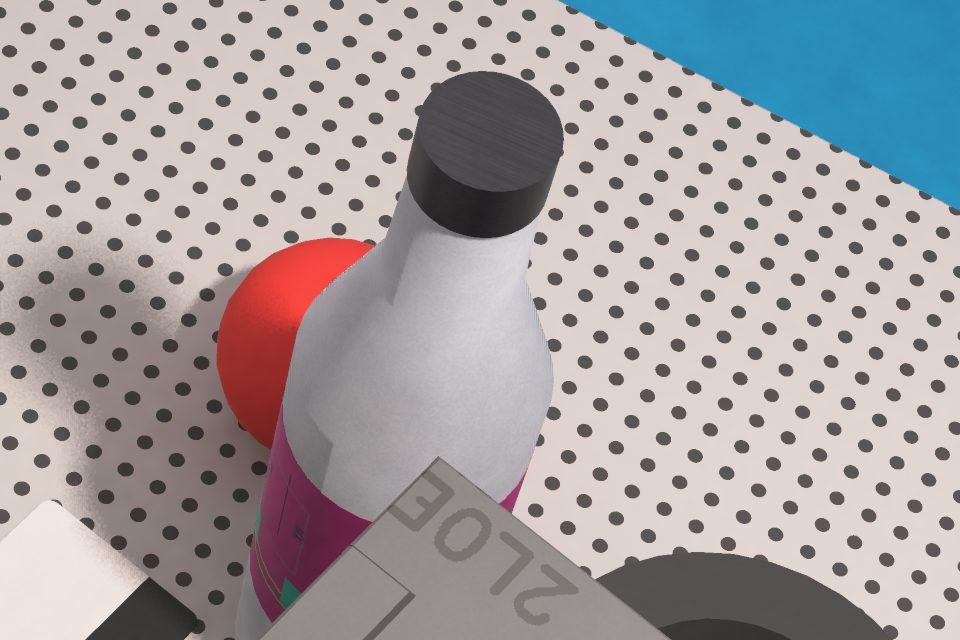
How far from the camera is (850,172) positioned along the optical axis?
94.7 cm

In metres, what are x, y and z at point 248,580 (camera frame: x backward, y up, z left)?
(-0.803, -0.066, 0.059)

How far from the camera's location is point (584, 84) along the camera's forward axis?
94.8 cm

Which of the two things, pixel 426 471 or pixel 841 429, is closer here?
pixel 426 471

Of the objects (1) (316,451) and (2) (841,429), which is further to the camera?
(2) (841,429)

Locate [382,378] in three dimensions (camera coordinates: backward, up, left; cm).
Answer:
(-69.3, -1.3, 2.1)

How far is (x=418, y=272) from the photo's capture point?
669 mm

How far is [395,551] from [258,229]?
291mm

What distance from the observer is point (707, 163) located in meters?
0.940

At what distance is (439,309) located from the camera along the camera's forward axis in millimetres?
675

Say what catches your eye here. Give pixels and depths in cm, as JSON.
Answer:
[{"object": "bottle", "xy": [416, 344], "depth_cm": 68.5}]

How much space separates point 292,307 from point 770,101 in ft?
3.752

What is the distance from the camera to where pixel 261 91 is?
0.928 m

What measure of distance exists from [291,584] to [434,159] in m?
0.166

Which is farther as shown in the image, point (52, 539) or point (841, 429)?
point (841, 429)

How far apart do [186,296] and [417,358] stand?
0.693 feet

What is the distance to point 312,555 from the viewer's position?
2.465 feet

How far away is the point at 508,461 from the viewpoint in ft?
2.344
